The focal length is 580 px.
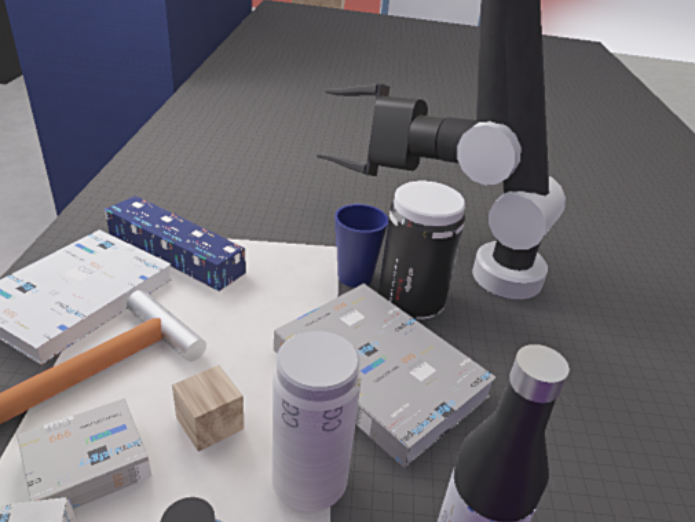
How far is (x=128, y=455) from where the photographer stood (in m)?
0.493

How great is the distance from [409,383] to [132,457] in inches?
10.24

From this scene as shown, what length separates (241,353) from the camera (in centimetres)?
63.9

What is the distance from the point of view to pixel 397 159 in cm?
77.1

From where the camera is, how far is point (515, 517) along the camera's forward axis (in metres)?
0.370

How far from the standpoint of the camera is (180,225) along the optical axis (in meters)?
0.762

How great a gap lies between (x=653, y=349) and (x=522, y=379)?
0.466 metres

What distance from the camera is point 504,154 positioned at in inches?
26.32

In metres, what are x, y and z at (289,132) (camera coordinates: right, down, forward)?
(-0.110, -0.246, 1.135)

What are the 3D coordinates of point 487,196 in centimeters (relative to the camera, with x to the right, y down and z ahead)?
(24.1, -11.1, 99.2)

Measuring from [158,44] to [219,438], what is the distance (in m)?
0.965

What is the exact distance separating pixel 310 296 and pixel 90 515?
0.340 m

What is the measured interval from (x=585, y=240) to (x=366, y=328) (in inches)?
17.65

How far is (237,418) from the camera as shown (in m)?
0.542

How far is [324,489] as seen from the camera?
1.546 feet

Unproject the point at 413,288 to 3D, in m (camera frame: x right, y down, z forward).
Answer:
(0.077, 0.032, 0.676)

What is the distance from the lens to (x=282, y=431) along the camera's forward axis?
44.1cm

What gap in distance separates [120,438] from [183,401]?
0.193ft
